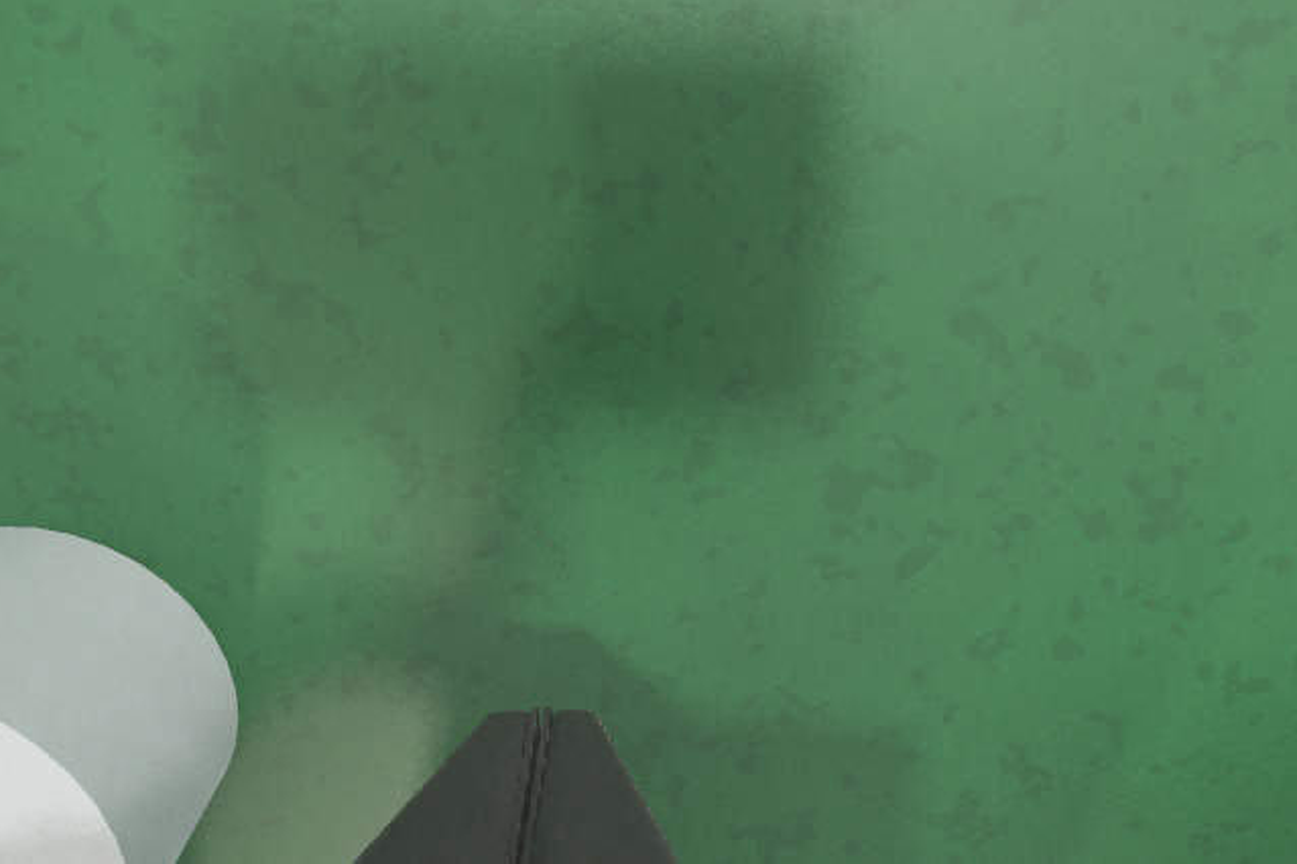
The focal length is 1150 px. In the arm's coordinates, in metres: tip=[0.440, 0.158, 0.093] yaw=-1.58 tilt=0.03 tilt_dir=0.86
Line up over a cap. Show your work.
Cap: pixel (70, 704)
Spot straight below the gripper: (571, 572)
Offset right in the image: about -0.050 m
Offset up in the image: about -0.001 m
Image right, in the arm's axes = (cos(yaw), sin(yaw)) = (cos(-1.58), sin(-1.58)) = (-0.009, -1.000)
Image up, in the arm's axes = (-sin(yaw), cos(yaw)) = (1.000, -0.009)
Move = offset right * image right + offset up * image up = -0.050 * (-0.009, -1.000) + (-0.001) * (1.000, -0.009) = (-0.001, 0.050) m
Goal = tip + move = (0.440, 0.158) + (-0.001, 0.050) = (0.439, 0.208) m
Distance to move = sqrt((-0.001)^2 + 0.050^2) = 0.050 m
Lined up already (within 0.02 m)? 0.050 >= 0.02, so no
